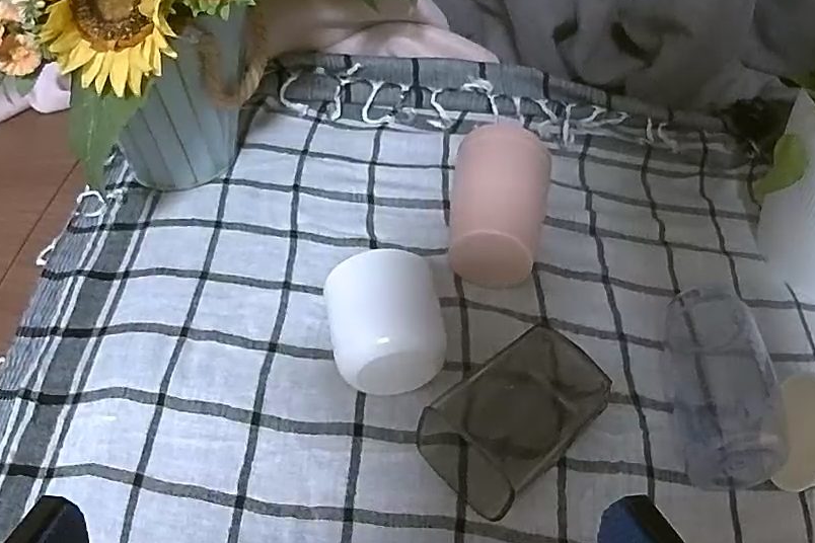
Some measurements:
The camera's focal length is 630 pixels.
Along the image's horizontal, which way should someone push the smoky grey square cup at pixel (x=513, y=417) to move it toward the white cup at pixel (x=386, y=324), left or right? Left.
Suppose the smoky grey square cup at pixel (x=513, y=417) gets packed so it sits right over the white cup at pixel (x=386, y=324). In the photo, does the smoky grey square cup at pixel (x=513, y=417) move left or right? Left.
